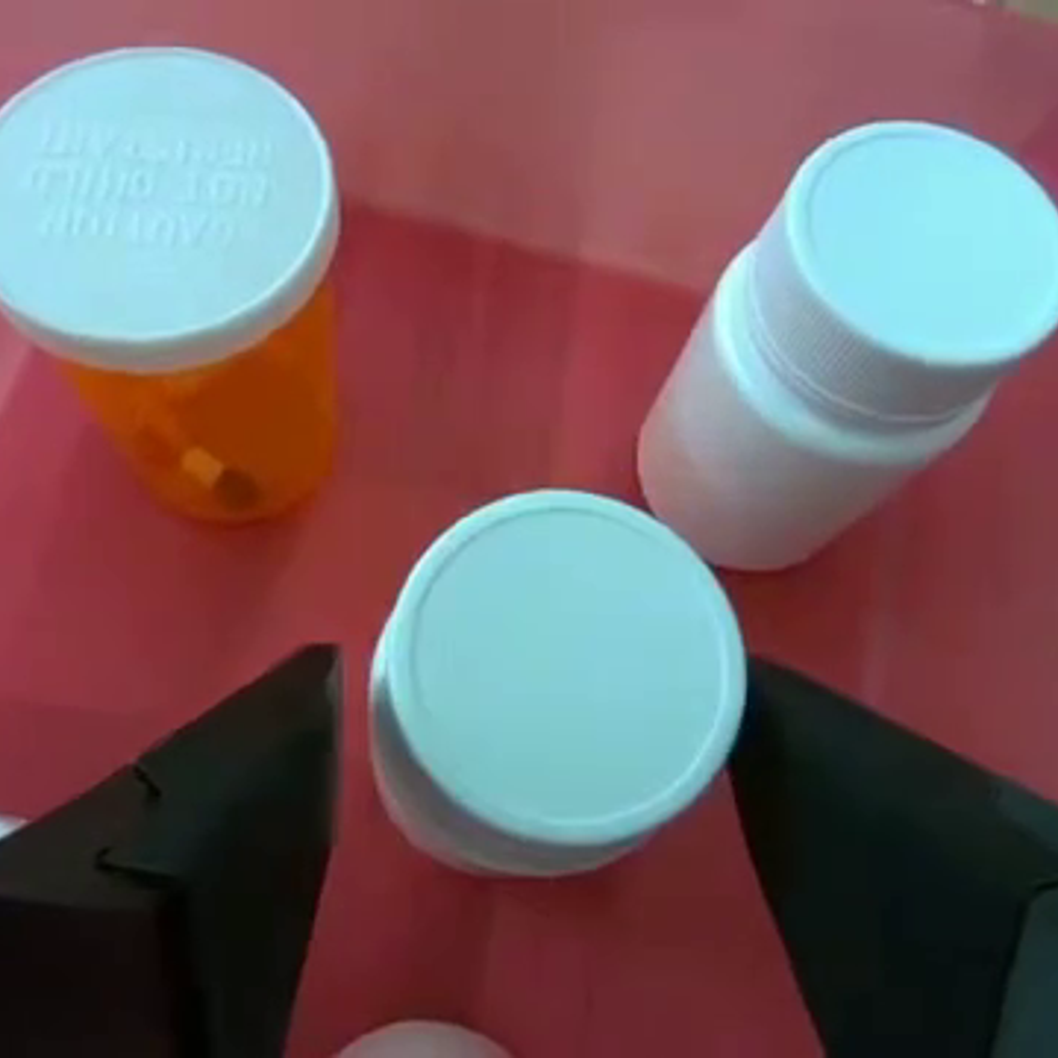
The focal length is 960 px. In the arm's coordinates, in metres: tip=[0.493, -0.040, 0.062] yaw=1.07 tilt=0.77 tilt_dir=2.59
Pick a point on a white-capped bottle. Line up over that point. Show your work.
White-capped bottle: at (562, 683)
Spot straight below the gripper: (551, 704)
Offset right in the picture ≈ -0.001 m
Offset up in the picture ≈ -0.002 m
Picture right, in the arm's axes = (cos(yaw), sin(yaw)) = (cos(1.07), sin(1.07)) = (0.480, 0.877)
Picture up, in the arm's axes = (-sin(yaw), cos(yaw)) = (-0.877, 0.480)
Move = offset right · picture right + offset up · picture up = -0.001 · (0.480, 0.877) + (-0.002) · (-0.877, 0.480) = (0.001, -0.002) m
Goal = tip + move = (0.493, -0.040) + (0.001, -0.002) = (0.494, -0.042) m
Distance to move = √(0.001² + (-0.002)²) = 0.002 m
Lined up to begin with (within 0.02 m)? 0.002 < 0.02, so yes
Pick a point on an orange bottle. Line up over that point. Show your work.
Orange bottle: at (177, 280)
Spot straight below the gripper: (551, 704)
Offset right in the picture ≈ -0.044 m
Offset up in the picture ≈ 0.044 m
Picture right, in the arm's axes = (cos(yaw), sin(yaw)) = (cos(1.07), sin(1.07)) = (0.480, 0.877)
Picture up, in the arm's axes = (-sin(yaw), cos(yaw)) = (-0.877, 0.480)
Move = offset right · picture right + offset up · picture up = -0.044 · (0.480, 0.877) + 0.044 · (-0.877, 0.480) = (-0.060, -0.017) m
Goal = tip + move = (0.493, -0.040) + (-0.060, -0.017) = (0.433, -0.057) m
Distance to move = √((-0.060)² + (-0.017)²) = 0.062 m
Lined up to begin with (within 0.02 m)? 0.062 ≥ 0.02, so no
